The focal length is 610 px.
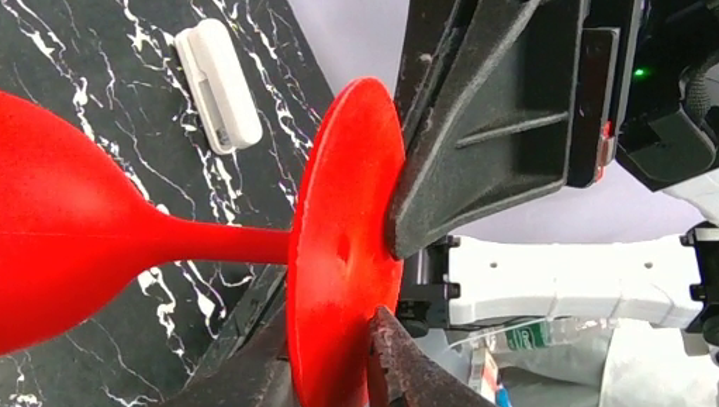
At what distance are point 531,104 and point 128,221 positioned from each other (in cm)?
12.8

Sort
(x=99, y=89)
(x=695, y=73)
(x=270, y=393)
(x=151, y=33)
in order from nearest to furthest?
(x=270, y=393) < (x=695, y=73) < (x=99, y=89) < (x=151, y=33)

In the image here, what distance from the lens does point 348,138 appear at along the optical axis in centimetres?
11.9

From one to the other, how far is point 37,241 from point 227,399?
0.06 m

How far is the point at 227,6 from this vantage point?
1.908ft

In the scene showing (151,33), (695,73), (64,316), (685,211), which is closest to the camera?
(64,316)

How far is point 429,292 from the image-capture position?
0.49 metres

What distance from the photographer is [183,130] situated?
0.49 metres

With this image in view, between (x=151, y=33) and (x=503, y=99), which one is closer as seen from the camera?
(x=503, y=99)

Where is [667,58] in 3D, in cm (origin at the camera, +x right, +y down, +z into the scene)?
(14.0, -6.5, 28.2)

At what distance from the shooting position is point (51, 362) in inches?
13.47

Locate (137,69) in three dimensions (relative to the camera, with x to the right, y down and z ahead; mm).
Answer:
(-167, -100, 459)

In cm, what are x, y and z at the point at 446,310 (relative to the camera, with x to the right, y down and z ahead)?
(7.2, 8.9, 50.1)

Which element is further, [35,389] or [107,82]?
[107,82]

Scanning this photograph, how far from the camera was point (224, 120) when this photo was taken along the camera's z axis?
1.639 ft

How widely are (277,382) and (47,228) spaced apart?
0.06 m

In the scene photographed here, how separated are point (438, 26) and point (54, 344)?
0.29 m

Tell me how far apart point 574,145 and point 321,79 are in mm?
543

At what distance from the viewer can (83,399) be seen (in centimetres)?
35.5

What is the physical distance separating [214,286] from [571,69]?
0.36 m

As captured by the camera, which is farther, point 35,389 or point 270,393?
point 35,389

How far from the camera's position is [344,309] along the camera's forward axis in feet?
0.41

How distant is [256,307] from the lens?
52.1cm
